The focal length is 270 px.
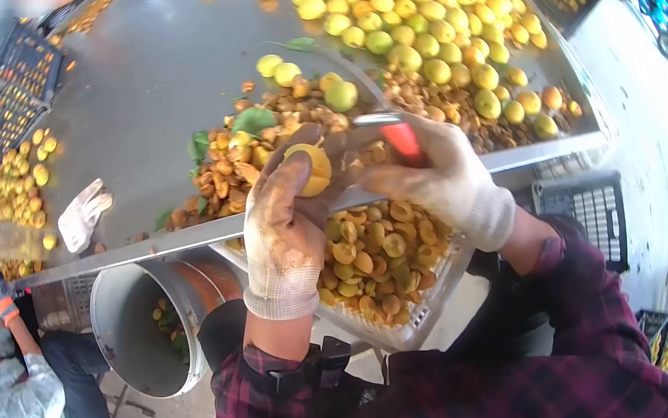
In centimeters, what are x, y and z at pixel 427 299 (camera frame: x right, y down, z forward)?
(20.8, 19.9, 55.4)

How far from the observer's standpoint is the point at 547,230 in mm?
207

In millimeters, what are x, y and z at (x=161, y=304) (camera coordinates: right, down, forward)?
(-503, 278, 643)

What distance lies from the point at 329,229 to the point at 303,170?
1.124 feet

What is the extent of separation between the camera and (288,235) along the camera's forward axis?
0.196 meters

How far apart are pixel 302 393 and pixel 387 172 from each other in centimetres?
22.6

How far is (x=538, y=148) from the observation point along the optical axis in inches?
13.09

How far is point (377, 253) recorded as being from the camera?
555 mm

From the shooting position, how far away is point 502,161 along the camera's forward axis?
0.335m

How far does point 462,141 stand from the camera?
0.642 ft

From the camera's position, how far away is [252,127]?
0.359 metres

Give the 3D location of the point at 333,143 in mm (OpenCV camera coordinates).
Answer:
(0, -64, 261)

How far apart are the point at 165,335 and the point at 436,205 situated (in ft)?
2.537

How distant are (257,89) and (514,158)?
42.7 cm

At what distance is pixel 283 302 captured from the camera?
0.204m

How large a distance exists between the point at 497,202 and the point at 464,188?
0.125 feet

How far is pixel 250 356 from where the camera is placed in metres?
0.208
